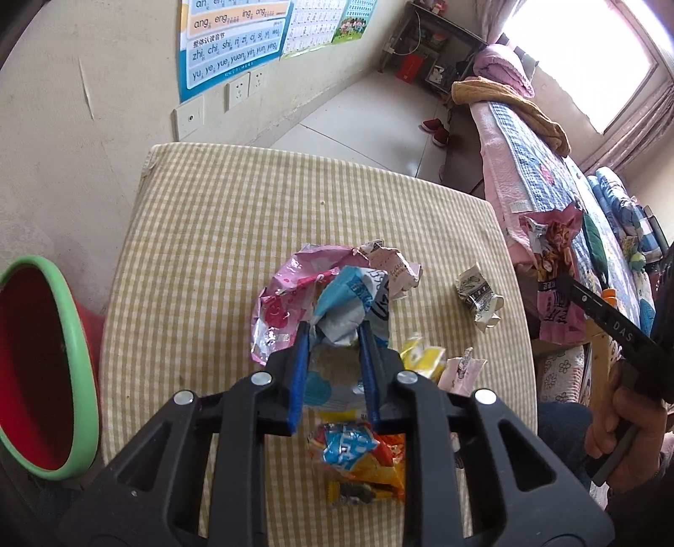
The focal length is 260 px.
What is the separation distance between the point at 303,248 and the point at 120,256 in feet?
0.640

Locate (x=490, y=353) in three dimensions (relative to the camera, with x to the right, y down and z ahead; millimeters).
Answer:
(198, 115, 276)

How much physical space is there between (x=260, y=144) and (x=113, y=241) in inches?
24.70

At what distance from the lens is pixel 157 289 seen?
200 mm

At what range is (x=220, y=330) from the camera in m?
0.205

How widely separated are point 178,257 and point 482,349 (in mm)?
358

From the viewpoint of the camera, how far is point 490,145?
26.30 inches

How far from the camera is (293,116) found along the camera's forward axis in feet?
3.175

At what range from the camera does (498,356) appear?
0.911 feet

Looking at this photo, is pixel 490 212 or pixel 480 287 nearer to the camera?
pixel 480 287

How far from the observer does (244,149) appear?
0.300 meters

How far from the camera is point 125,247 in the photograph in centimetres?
20.3

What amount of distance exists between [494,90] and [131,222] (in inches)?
58.79

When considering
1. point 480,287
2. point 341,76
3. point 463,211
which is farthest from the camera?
point 341,76

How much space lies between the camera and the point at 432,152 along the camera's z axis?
1.273 meters

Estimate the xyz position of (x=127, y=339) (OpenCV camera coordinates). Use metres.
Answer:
(-0.187, 0.068, 0.170)

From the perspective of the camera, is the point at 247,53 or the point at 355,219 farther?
the point at 247,53
